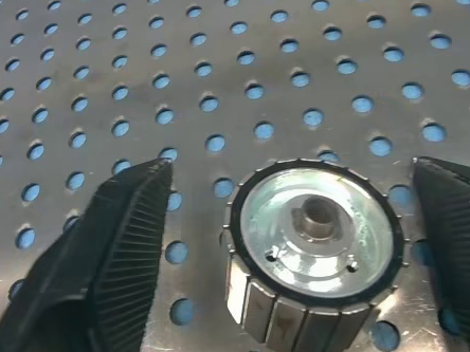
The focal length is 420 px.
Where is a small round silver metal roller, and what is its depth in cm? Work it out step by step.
Pixel: (313, 240)
Edges: (227, 264), (403, 250)
Apparent span = sqrt((403 - 227)**2 + (264 - 250)**2) = 177 px
Physical span ~ 3.8 cm
Depth = focal length * physical span / apparent span = 420 * 3.8 / 177 = 9.0 cm
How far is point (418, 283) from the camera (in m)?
0.10
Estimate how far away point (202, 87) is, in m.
0.15
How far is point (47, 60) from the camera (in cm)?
17.6
